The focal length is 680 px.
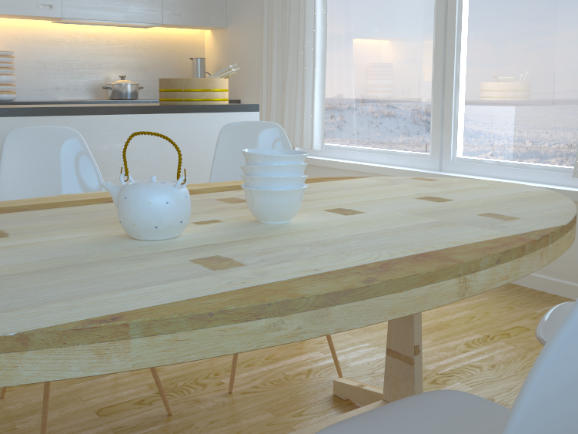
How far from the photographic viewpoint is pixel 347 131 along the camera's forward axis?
188 inches

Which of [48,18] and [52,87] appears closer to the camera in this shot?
[48,18]

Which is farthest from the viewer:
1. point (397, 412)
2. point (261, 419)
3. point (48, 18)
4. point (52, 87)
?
point (52, 87)

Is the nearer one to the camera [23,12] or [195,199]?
[195,199]

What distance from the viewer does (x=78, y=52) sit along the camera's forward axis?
5.38 meters

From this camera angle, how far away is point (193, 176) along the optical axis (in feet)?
11.4

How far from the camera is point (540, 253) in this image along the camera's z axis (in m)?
1.39

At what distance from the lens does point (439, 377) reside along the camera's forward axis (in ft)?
8.14

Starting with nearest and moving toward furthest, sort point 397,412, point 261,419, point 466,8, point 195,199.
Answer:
point 397,412 < point 195,199 < point 261,419 < point 466,8

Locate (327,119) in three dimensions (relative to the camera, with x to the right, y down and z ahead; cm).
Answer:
(28, -70, 493)

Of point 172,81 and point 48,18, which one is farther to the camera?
point 48,18

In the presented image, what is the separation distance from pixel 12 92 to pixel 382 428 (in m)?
4.50

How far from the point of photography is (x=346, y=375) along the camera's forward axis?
249 centimetres

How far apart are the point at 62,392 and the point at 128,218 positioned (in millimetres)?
1271

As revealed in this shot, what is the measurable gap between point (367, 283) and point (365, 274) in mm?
53

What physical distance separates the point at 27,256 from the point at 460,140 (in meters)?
3.18

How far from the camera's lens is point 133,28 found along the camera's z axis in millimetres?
5620

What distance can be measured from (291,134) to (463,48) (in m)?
1.48

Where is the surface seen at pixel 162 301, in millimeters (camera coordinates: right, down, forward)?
(-177, 118, 951)

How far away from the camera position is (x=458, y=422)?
118 cm

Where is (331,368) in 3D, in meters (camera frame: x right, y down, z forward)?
(0.16, 0.56, 2.56)

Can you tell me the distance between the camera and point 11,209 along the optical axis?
1.69 meters

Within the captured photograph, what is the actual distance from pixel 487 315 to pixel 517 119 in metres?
1.14
